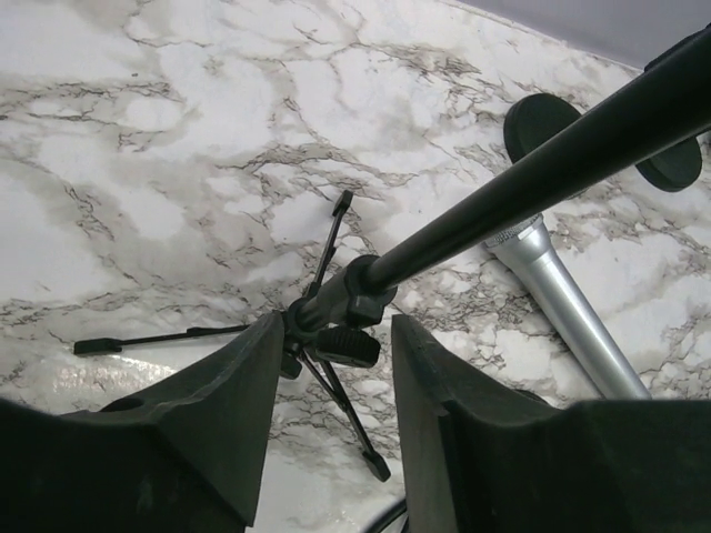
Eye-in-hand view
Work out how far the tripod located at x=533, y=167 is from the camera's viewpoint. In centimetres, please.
8 cm

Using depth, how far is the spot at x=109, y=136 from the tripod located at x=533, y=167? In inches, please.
11 in

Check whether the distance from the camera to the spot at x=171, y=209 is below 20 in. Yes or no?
yes

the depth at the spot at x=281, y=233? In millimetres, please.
305 mm

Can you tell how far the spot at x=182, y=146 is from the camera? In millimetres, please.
295 mm

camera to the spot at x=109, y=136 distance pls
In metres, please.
0.28 m

